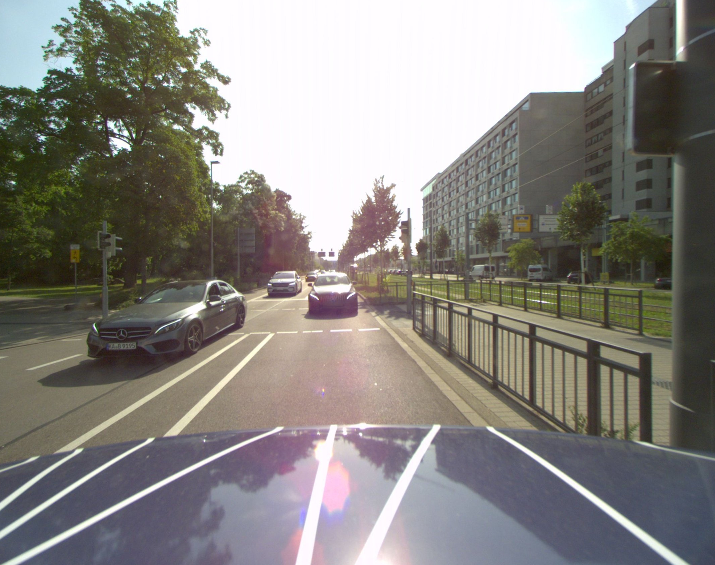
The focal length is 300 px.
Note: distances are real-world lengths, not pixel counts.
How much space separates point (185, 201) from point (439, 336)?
576 inches

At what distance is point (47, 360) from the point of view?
599 cm

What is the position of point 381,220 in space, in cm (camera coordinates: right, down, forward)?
(137, -389, 1904)

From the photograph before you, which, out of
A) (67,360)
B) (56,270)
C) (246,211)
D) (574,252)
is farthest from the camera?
(574,252)

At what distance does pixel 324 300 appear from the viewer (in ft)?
35.1

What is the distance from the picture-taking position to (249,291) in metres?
24.3

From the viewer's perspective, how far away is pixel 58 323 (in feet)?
33.5

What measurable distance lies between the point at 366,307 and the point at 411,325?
177 inches

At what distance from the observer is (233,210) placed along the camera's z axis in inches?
1211

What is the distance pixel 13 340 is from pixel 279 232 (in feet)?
105

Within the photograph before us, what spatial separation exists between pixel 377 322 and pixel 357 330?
1227mm

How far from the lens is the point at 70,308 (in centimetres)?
1276

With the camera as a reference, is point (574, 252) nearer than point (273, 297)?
No

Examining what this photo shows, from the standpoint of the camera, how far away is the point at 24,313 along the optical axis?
39.3ft

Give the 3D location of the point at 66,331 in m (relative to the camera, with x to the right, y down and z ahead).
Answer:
(-9.05, 1.52, 8.77)

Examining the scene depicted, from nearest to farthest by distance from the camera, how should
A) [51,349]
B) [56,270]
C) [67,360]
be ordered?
1. [67,360]
2. [51,349]
3. [56,270]

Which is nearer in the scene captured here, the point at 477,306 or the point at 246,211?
the point at 477,306

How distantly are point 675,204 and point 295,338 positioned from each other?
194 feet

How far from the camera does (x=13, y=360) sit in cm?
603

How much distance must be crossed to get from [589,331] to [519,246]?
44.8 m

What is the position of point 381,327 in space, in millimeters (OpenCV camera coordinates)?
(636, 1265, 8687)

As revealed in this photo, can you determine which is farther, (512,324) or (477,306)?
(477,306)

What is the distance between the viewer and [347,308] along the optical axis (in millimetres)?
11217
